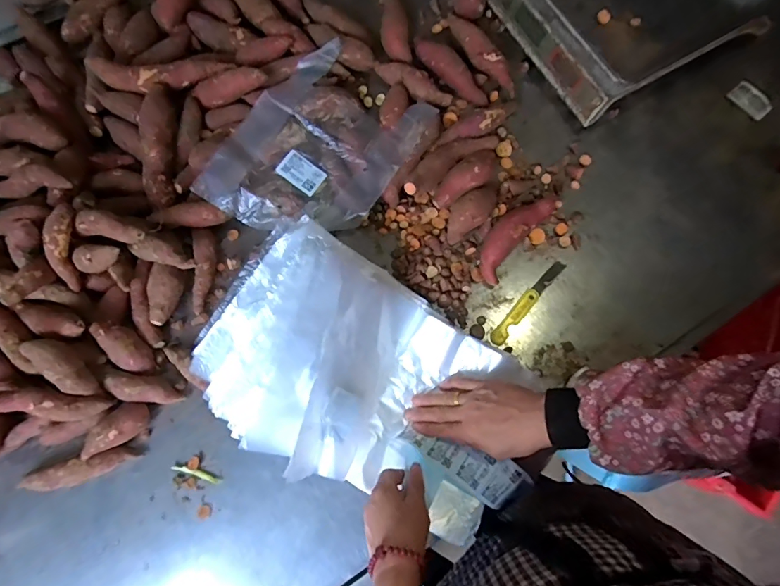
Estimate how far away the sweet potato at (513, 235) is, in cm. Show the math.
Edges: (553, 196), (484, 281)
True size across the view: about 14.8 cm
Apparent size = sqrt((553 - 484)^2 + (281 - 196)^2) = 109 px
Focal length: about 430 px
Depth = focal length * true size / apparent size = 430 * 14.8 / 109 = 58.4 cm
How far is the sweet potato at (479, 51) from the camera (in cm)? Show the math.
Edges: (448, 15), (514, 94)
True size across the view: about 15.6 cm
Apparent size = sqrt((514 - 448)^2 + (94 - 15)^2) = 103 px
Depth = focal length * true size / apparent size = 430 * 15.6 / 103 = 65.1 cm
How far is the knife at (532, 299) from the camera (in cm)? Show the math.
Edges: (559, 261), (492, 344)
True size across the view: about 14.2 cm
Apparent size = sqrt((559 - 492)^2 + (344 - 261)^2) = 107 px
Depth = focal length * true size / apparent size = 430 * 14.2 / 107 = 57.1 cm
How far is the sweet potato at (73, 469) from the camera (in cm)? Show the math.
Edges: (20, 487), (134, 449)
True size across the view: about 14.5 cm
Apparent size = sqrt((134 - 20)^2 + (487 - 449)^2) = 120 px
Depth = focal length * true size / apparent size = 430 * 14.5 / 120 = 52.0 cm
